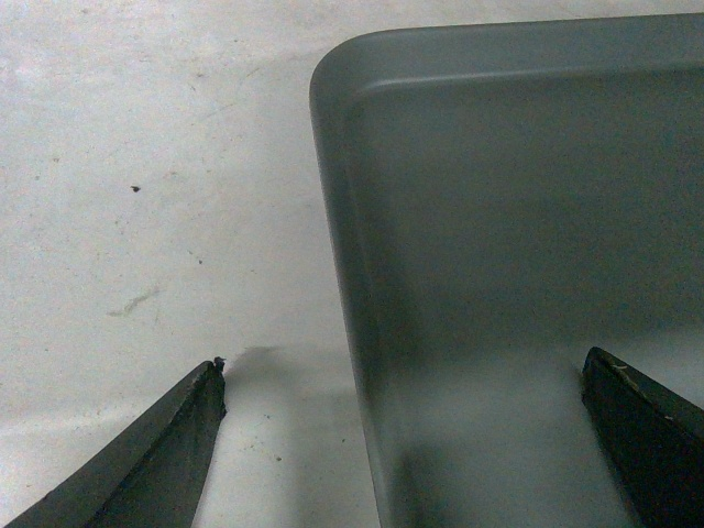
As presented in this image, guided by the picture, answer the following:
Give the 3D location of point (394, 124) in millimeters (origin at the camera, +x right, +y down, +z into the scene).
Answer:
(12, -53, 155)

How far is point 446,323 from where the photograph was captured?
0.114 meters

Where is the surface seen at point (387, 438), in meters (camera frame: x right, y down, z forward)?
(0.006, 0.036, 0.098)

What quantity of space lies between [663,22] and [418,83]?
0.106 meters

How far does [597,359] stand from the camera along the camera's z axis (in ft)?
0.302

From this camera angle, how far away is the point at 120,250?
0.129 m

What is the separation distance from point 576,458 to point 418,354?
42 mm

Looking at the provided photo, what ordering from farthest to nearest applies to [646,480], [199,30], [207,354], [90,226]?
[199,30]
[90,226]
[207,354]
[646,480]

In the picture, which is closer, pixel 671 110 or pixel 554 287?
pixel 554 287

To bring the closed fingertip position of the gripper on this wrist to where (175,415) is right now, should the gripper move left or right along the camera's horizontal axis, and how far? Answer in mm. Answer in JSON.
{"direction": "left", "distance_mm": 42}

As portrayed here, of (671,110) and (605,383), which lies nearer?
(605,383)

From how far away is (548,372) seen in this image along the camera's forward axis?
0.108 metres

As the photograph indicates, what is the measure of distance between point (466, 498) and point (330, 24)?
19.5cm

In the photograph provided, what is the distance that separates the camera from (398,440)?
0.322ft

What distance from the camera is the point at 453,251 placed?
0.127 metres

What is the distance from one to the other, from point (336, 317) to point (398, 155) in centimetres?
6.2

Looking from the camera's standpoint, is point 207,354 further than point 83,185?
No

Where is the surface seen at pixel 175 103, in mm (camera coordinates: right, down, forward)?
(-69, -64, 165)

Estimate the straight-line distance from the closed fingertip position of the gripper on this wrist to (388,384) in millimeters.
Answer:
6

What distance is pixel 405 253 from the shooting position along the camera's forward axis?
126mm

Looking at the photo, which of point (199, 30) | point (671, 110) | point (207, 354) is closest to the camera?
point (207, 354)

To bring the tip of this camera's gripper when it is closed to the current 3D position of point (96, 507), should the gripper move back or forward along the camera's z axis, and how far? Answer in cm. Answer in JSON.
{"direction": "back", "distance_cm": 3.8}

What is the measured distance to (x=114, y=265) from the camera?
12.6 cm

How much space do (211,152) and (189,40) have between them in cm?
7.2

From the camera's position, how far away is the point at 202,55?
0.183 m

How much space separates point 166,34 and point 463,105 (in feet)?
0.431

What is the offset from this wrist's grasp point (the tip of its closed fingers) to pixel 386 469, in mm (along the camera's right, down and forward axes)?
(-3, 19, -6)
